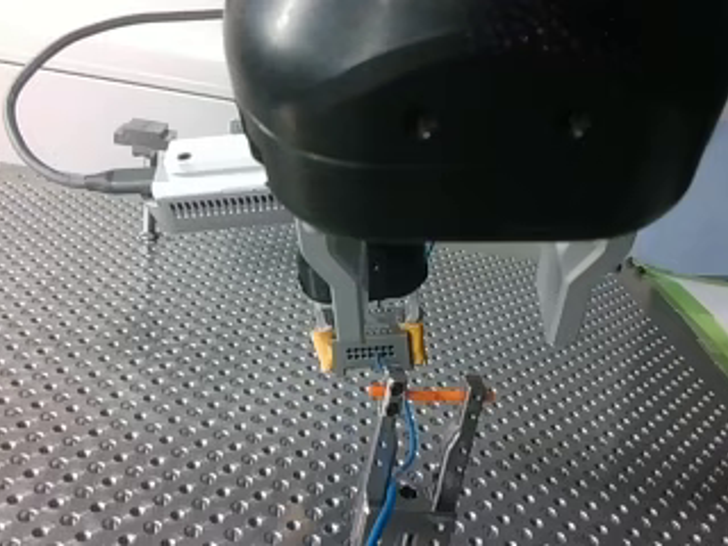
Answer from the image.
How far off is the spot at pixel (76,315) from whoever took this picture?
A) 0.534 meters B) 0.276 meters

A

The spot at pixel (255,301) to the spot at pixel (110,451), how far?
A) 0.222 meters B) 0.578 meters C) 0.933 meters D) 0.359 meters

A

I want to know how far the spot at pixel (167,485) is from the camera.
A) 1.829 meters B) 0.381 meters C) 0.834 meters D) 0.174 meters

B

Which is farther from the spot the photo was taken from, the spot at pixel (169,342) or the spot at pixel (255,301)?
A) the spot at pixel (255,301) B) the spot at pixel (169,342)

A

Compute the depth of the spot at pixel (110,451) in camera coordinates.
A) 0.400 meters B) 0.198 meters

A

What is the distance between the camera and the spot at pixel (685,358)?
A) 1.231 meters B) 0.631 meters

B

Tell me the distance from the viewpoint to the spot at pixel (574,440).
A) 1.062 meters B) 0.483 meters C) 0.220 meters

B

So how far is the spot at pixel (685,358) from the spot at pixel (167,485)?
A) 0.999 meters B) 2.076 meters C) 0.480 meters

C

